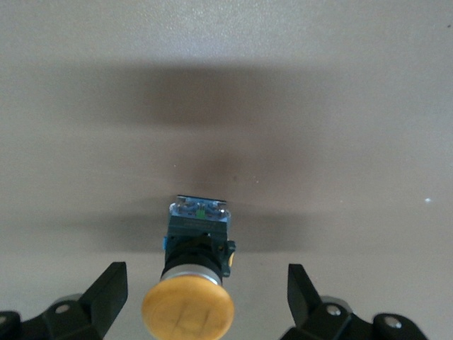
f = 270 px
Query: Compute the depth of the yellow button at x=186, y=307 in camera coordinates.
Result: 10.6 centimetres
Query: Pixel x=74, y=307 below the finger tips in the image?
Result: yes
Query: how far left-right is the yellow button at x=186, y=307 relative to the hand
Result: 0.6 centimetres left
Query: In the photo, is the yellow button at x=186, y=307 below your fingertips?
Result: yes
